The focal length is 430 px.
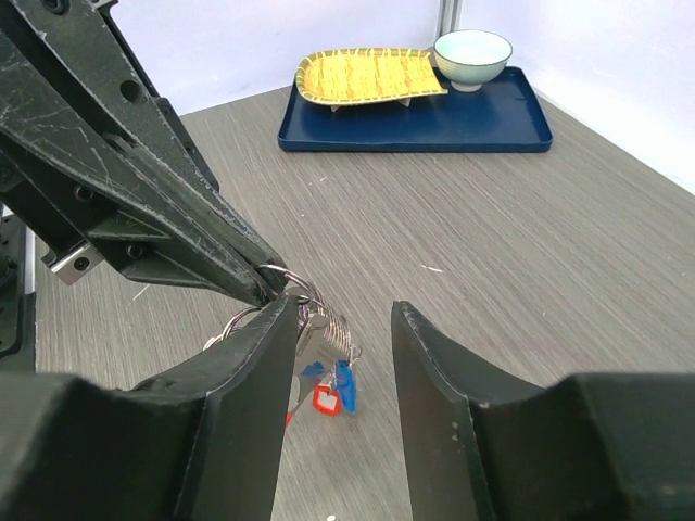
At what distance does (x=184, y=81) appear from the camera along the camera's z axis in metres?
0.66

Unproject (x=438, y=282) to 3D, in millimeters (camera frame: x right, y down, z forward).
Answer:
(87, 22, 418)

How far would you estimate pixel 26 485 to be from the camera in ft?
0.10

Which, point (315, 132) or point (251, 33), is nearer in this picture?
point (315, 132)

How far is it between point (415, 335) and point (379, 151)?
1.569ft

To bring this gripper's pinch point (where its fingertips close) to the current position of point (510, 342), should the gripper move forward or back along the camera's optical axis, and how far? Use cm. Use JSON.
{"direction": "forward", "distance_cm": 22.3}

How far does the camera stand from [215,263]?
0.449 ft

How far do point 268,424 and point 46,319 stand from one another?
410 mm

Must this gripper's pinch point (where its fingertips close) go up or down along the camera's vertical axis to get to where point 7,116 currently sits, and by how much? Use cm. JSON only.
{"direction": "up", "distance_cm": 6.0}

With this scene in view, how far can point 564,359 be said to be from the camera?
36.0cm

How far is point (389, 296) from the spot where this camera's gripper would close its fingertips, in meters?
0.26

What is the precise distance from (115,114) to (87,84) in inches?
0.47

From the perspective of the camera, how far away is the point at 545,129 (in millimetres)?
561

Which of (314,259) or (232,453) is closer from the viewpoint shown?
(232,453)

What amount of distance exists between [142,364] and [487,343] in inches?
11.95

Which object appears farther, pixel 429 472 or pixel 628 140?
pixel 628 140

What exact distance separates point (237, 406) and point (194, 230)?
0.254 feet

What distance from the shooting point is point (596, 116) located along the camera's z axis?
1.933ft

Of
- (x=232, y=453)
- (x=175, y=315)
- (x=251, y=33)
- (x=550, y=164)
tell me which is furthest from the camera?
(x=251, y=33)

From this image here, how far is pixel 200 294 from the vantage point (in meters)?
0.42

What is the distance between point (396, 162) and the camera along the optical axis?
1.785ft

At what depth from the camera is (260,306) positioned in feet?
0.48

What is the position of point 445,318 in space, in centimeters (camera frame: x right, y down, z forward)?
(8.9, 5.4, 39.1)

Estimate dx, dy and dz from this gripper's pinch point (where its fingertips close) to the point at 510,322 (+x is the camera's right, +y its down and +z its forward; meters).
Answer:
(0.150, 0.039, 0.236)

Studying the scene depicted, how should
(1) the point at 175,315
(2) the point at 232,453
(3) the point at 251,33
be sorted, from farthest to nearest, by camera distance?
(3) the point at 251,33, (1) the point at 175,315, (2) the point at 232,453

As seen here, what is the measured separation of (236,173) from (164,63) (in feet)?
0.78

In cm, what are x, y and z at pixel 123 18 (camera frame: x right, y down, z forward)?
(-30.6, -32.6, 56.9)
